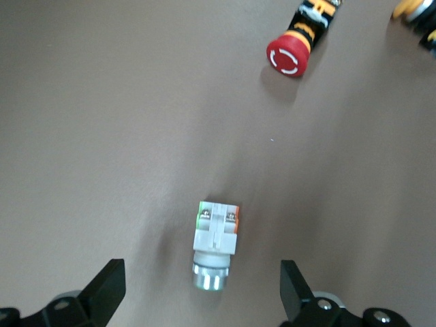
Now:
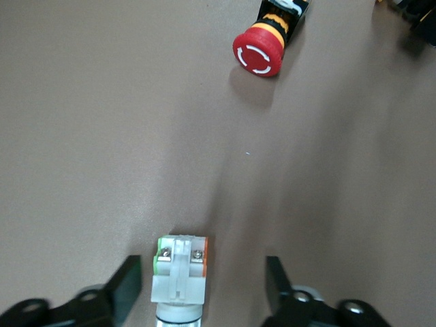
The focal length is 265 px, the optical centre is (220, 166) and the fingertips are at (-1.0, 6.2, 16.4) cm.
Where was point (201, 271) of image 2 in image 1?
[233, 229]
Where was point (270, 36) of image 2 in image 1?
[300, 43]
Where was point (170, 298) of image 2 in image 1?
[208, 247]
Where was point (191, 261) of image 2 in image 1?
[226, 220]
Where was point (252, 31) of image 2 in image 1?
[284, 38]
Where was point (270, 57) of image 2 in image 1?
[298, 61]
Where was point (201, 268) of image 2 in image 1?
[234, 226]
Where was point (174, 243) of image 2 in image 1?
[213, 205]
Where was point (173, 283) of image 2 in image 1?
[211, 236]
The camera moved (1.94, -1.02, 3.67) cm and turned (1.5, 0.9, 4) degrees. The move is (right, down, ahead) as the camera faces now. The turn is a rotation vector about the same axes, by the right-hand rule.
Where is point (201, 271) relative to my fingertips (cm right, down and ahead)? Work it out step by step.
Same point in image 1: (233, 229)
Lens distortion: small
With the camera's turn undone = (233, 229) rotated by (-1.5, -0.9, -4) degrees = (234, 235)
Shift in y = 235 - 271 = -36 px
Pixels from centre = 235 - 166 = 69 px
Depth = (focal length * move down - pixels from centre * move ahead) / shift = (265 * (-1.02) - 69 * 3.67) / (-36) = (-270.3 - 253.23) / (-36) = -523.53 / (-36) = 14.5 cm
Right of the camera = (x - centre x) * depth / focal length = (201 - 220) * 14.5 / 265 = -1.0 cm
Down from the camera = (y - centre y) * depth / focal length = (271 - 166) * 14.5 / 265 = 5.7 cm
Offset = (right, down, depth) - fingertips = (-1.0, 5.7, 14.5) - (-1.0, 6.2, 16.4) = (0.0, -0.5, -1.9) cm
Between the fingers? yes
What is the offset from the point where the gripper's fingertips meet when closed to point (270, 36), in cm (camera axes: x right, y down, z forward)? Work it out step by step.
Same point in image 1: (300, 43)
Lens distortion: small
With the camera's turn undone = (300, 43) rotated by (-1.5, -0.9, -4) degrees = (286, 47)
Shift in x = 286 - 270 = 16 px
Pixels from centre = 286 - 220 = 66 px
Depth = (focal length * move right - pixels from centre * move ahead) / shift = (265 * 1.94 - 66 * 3.67) / 16 = (514.1 - 242.22) / 16 = 271.88 / 16 = 17.0 cm
Right of the camera = (x - centre x) * depth / focal length = (270 - 220) * 17.0 / 265 = 3.2 cm
Down from the camera = (y - centre y) * depth / focal length = (36 - 166) * 17.0 / 265 = -8.3 cm
Offset = (right, down, depth) - fingertips = (3.2, -8.3, 17.0) - (-1.0, 6.2, 16.4) = (4.2, -14.5, 0.6) cm
Between the fingers? no
